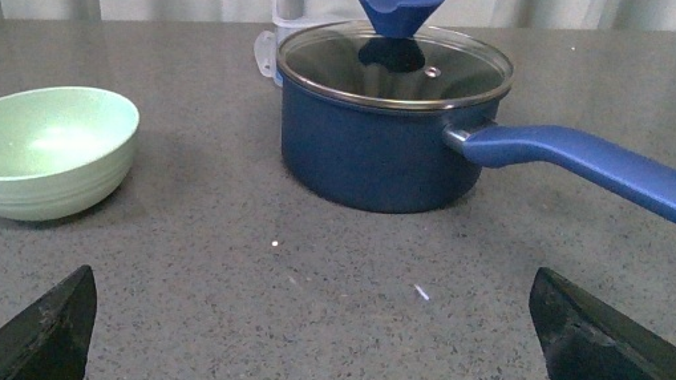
**Question:** Which side of the frame must the whole pot at [389, 129] be shifted toward so it is in line with the gripper?
**Answer:** left

**Question:** In this shot, which object is closer to the gripper's fingertips, the long handle at [638, 178] or the green bowl at [39, 154]?
**Answer:** long handle

